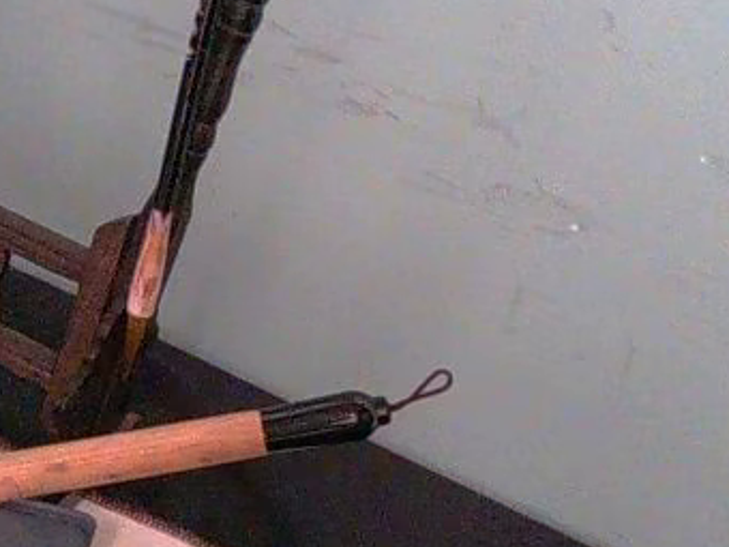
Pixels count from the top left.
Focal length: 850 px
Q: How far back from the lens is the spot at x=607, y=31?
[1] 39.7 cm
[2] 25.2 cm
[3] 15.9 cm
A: [1]
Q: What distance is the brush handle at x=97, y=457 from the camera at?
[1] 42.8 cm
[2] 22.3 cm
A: [2]
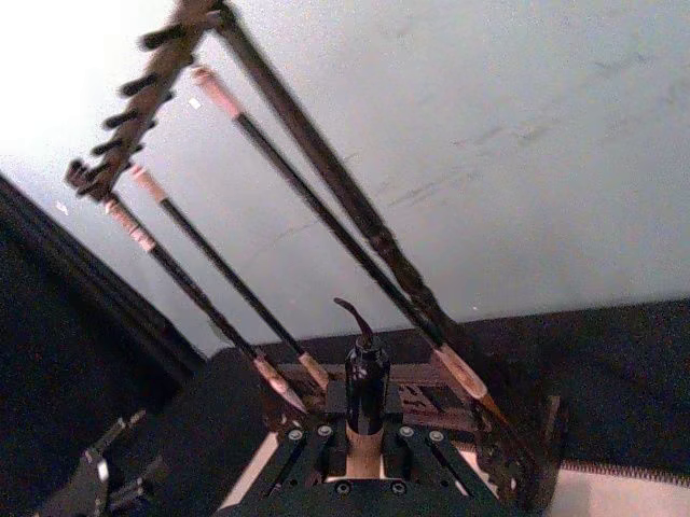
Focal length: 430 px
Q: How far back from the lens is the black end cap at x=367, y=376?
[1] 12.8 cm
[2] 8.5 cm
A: [1]
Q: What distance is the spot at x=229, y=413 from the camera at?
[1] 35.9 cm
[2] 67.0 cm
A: [2]
